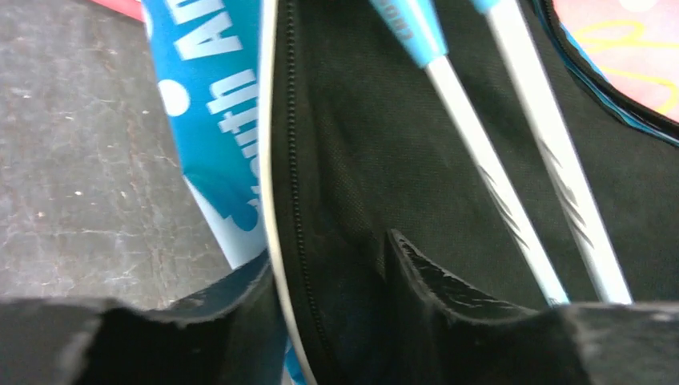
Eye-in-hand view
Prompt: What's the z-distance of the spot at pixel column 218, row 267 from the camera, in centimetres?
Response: It's about 20.6 cm away.

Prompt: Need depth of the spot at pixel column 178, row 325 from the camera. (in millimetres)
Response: 41 mm from the camera.

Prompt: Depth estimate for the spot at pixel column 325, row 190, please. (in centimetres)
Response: Looks like 17.1 cm.

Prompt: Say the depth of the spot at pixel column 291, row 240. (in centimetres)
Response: Maybe 10.3 cm.

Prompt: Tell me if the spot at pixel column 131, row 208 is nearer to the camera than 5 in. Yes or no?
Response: No.

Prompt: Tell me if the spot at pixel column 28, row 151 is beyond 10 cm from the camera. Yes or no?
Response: Yes.

